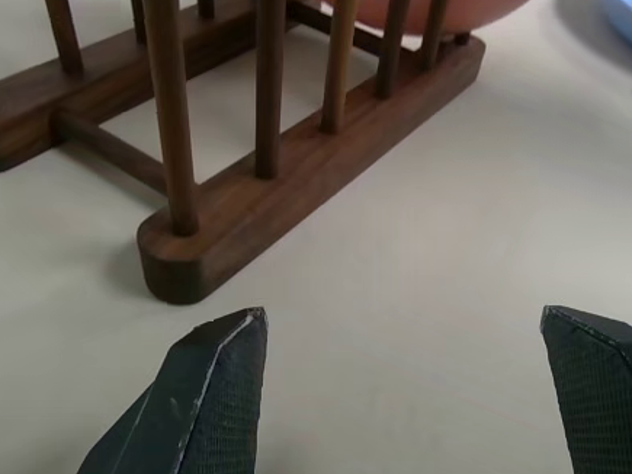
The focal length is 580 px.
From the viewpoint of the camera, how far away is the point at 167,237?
0.171 metres

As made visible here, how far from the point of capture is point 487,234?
21.5cm

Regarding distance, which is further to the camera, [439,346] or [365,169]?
[365,169]

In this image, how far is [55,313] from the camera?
0.171m

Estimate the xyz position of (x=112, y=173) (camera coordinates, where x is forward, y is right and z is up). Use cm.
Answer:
(21.9, -7.5, 2.3)

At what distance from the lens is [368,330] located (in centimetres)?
17.6

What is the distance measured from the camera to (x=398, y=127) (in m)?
0.244

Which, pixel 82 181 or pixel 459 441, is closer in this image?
pixel 459 441

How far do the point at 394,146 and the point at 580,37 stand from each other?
0.614ft

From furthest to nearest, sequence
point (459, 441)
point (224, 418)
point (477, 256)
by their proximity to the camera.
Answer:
1. point (477, 256)
2. point (459, 441)
3. point (224, 418)

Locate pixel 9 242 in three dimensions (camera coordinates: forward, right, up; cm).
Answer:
(19.1, -9.9, -0.2)

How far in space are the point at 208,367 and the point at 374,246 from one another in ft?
0.446

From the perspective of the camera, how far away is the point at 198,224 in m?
0.174

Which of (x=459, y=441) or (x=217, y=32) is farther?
(x=217, y=32)

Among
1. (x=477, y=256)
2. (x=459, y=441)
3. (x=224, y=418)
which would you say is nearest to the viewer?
(x=224, y=418)

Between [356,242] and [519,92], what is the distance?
150 millimetres

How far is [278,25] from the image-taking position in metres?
0.165

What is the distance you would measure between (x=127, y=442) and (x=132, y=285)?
4.78 inches

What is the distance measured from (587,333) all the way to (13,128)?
0.201 m

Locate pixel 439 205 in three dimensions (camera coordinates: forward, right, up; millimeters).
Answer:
(225, 49, 12)

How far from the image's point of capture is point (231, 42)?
0.938 ft

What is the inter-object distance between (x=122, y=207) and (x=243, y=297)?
5.9 centimetres

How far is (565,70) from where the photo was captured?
319 mm
